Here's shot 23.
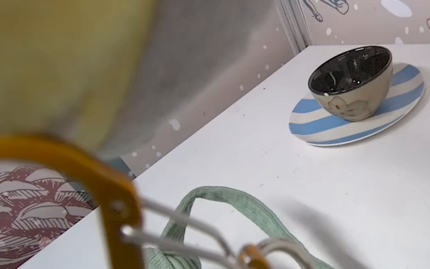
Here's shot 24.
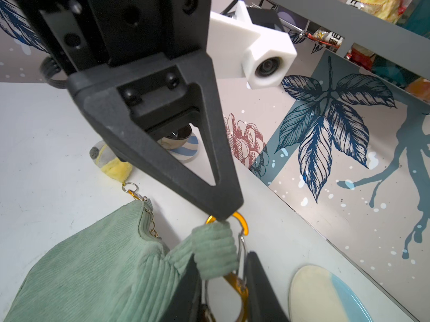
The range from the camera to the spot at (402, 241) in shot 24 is 447 millimetres.
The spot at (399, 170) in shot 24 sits 414 millimetres from the camera.
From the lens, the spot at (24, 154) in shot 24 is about 343 millimetres away.
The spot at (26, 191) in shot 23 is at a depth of 665 millimetres.
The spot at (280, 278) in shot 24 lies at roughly 371 millimetres from the camera.
